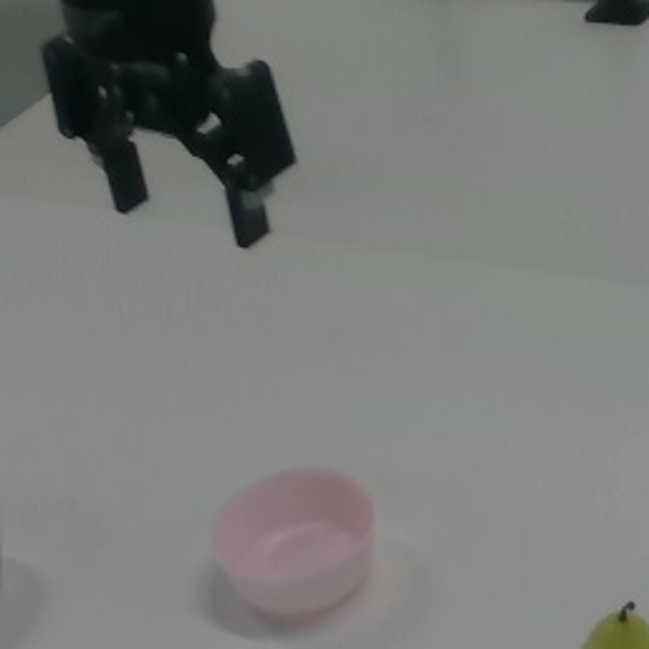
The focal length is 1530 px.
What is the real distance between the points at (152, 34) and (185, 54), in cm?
2.1
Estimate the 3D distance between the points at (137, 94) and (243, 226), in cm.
8.7
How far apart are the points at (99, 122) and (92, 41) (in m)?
0.075
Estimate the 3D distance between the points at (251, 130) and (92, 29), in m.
0.091
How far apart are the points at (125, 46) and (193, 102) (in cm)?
4.6
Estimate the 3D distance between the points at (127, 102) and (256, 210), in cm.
8.9
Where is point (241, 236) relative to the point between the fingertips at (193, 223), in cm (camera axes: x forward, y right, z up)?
-3.7, 3.1, -0.9
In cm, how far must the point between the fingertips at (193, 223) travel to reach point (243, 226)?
5.2
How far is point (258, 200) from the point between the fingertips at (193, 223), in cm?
6.1
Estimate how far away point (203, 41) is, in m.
0.769
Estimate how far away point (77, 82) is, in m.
0.835
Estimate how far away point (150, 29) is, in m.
0.747
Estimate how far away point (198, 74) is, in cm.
76.9
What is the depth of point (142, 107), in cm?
80.3
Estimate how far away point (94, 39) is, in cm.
75.4
